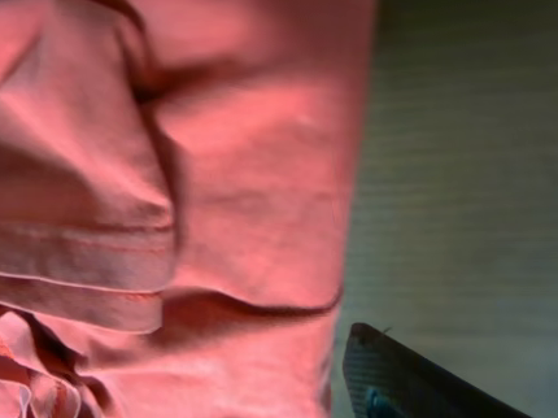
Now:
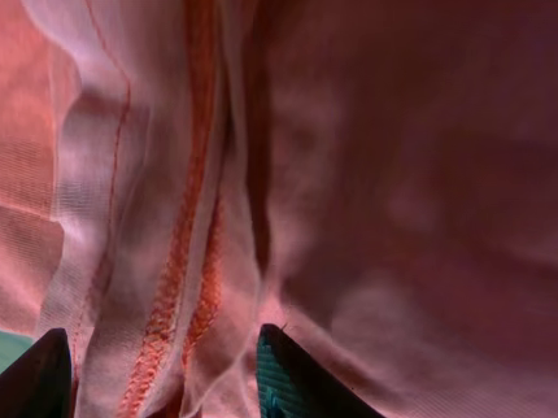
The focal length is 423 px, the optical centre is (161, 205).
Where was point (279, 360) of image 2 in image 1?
on the gripper
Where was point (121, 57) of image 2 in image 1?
out of view
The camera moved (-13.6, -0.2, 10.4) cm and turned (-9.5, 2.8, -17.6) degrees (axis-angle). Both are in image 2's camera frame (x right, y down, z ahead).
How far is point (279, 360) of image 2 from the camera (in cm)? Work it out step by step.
In image 1: it moves with the camera, so can't triangulate
Estimated depth ≈ 7.8 cm
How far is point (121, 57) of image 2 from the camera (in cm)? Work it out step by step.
In image 1: out of view, so can't triangulate
Estimated depth ≈ 8.2 cm
